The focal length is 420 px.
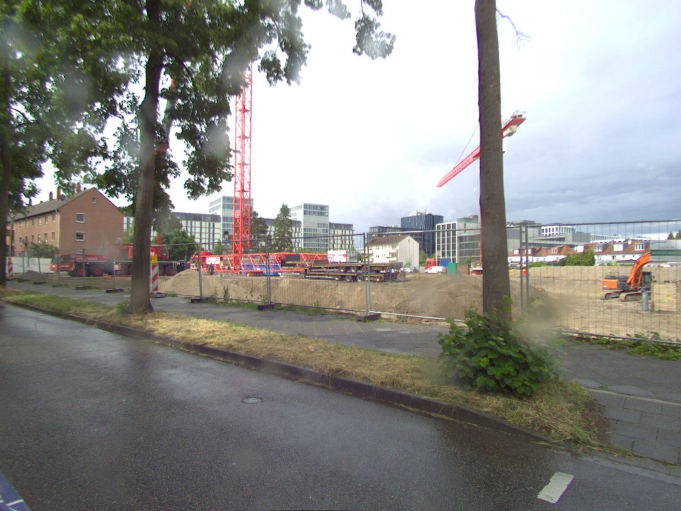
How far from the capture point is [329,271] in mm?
43486

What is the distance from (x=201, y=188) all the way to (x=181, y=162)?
1520 millimetres

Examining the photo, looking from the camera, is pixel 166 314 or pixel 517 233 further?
pixel 166 314

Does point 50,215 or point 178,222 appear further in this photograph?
point 50,215

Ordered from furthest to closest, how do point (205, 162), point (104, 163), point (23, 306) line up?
point (23, 306)
point (104, 163)
point (205, 162)

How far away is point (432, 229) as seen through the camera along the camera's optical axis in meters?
8.66

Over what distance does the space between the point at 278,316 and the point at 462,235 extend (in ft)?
15.9

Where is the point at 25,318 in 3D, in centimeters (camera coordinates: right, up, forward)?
(-841, -164, 1089)

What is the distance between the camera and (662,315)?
107 feet

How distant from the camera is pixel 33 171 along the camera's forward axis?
20915 millimetres

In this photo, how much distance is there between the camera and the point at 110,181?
11.4 meters

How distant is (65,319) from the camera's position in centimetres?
1114

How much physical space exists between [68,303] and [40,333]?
5.44 metres

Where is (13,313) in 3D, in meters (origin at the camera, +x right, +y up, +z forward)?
(-9.71, -1.67, 12.08)

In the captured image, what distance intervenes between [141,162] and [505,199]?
8703 mm

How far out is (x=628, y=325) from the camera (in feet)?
89.0

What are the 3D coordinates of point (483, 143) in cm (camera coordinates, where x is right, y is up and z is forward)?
(164, 126, 501)

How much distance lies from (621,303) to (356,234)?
45.3m

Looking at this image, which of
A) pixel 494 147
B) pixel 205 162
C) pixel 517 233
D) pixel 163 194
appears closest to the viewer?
pixel 494 147

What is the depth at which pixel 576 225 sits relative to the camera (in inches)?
281

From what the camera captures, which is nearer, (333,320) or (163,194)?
(333,320)

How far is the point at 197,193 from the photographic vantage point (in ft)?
39.7

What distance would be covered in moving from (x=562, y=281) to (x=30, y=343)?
82192 millimetres
